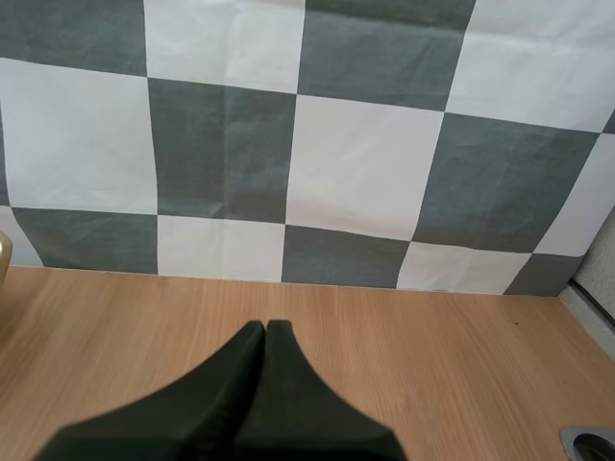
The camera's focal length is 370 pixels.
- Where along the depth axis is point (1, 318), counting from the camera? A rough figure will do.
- Around 38cm.
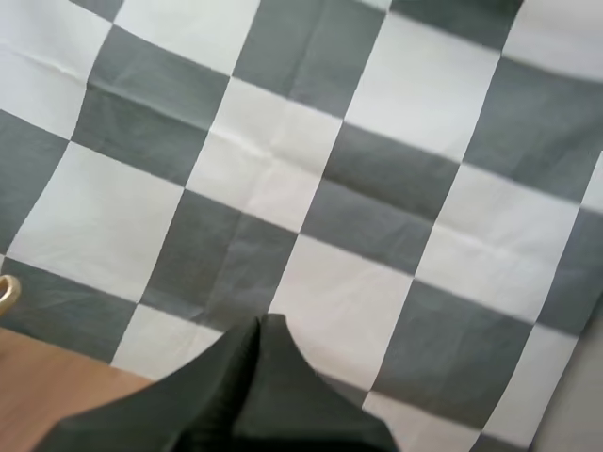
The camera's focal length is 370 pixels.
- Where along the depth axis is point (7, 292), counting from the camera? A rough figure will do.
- Around 34cm.
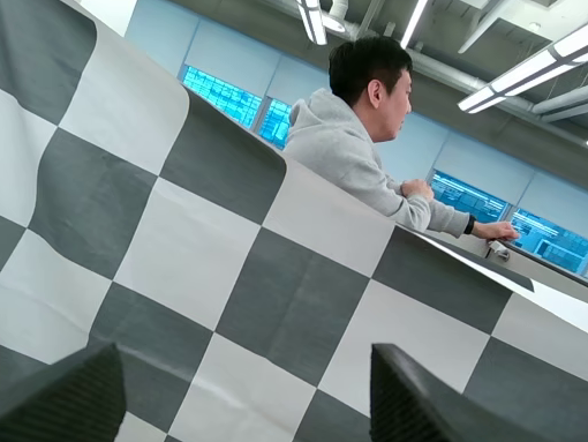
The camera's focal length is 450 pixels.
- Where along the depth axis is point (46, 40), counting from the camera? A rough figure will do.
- Around 58cm.
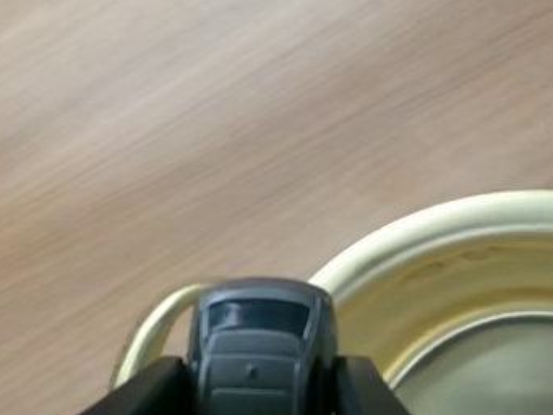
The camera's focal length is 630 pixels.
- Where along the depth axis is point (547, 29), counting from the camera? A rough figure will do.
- Around 21cm.
